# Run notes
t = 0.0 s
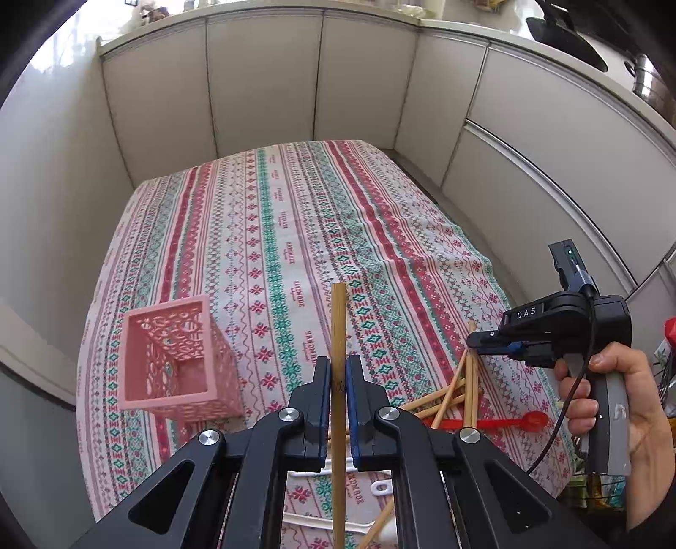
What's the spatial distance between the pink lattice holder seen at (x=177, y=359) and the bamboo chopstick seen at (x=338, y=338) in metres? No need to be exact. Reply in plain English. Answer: I'd say 0.20m.
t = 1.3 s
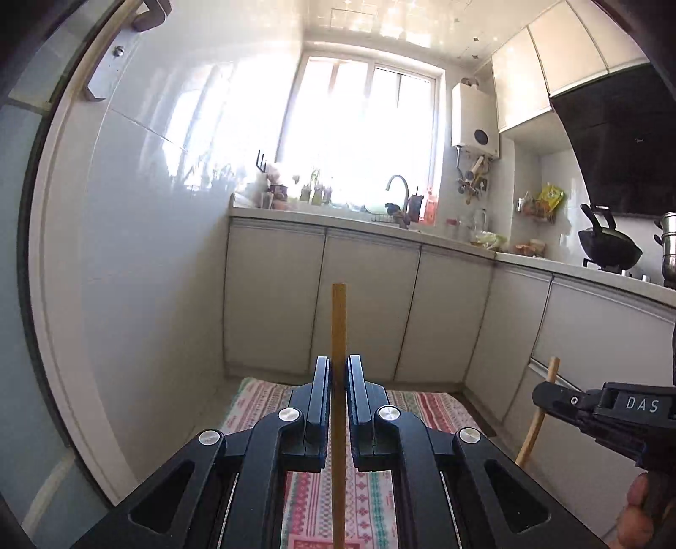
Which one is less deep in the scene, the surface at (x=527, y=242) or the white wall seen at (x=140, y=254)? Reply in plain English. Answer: The white wall seen at (x=140, y=254) is nearer the lens.
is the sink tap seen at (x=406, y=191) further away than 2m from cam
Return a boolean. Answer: false
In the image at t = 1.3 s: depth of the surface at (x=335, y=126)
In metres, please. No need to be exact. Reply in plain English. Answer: About 1.52m.
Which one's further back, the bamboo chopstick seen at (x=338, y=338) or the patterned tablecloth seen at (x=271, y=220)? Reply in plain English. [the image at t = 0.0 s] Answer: The patterned tablecloth.
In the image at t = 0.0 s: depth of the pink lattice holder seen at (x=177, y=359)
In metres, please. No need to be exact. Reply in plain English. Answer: Roughly 0.23m.
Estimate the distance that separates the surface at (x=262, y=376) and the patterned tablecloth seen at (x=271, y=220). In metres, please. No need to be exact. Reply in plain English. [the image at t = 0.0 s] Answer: ~0.24m
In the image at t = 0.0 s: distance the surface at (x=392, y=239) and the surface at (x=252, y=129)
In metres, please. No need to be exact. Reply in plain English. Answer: My estimate is 0.83m.
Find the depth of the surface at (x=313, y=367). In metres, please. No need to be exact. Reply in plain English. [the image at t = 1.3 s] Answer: About 1.14m from the camera.
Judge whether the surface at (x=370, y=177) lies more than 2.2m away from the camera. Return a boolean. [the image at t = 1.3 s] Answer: false
